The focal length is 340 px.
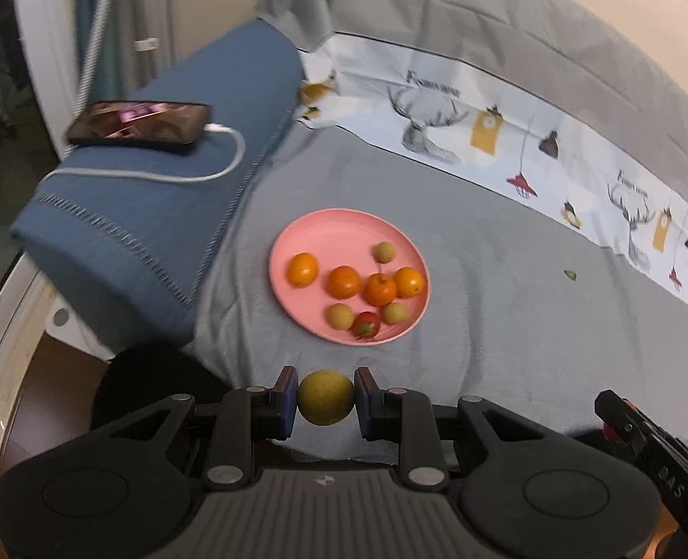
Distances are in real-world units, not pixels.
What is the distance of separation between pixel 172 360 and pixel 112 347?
0.497 ft

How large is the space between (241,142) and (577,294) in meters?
0.58

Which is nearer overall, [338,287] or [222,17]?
[338,287]

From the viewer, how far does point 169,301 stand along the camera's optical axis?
0.28 meters

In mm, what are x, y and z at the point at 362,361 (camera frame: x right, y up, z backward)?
(22, -92, -377)

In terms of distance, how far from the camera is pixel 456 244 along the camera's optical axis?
51.6 cm

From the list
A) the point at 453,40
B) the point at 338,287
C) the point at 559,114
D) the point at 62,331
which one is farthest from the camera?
the point at 62,331

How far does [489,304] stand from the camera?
45.8 cm

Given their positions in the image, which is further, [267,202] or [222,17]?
[222,17]

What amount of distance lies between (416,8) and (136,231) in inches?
26.53

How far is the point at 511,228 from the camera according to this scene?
22.42 inches

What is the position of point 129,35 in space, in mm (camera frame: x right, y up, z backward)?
(-502, 596, -541)

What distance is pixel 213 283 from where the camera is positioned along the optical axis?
0.37 m

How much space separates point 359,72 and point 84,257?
2.155 feet

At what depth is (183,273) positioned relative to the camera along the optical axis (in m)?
0.31

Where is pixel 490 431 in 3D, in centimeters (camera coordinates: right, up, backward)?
(3.7, -3.7, -7.4)

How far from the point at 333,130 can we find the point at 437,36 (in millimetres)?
317

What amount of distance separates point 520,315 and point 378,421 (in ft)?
1.45

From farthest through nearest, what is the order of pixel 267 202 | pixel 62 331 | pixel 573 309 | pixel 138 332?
pixel 62 331 → pixel 573 309 → pixel 267 202 → pixel 138 332

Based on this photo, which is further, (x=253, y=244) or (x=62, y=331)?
(x=62, y=331)

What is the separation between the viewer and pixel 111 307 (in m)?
0.26

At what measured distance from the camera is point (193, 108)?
0.31 m

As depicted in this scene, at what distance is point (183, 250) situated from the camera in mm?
305
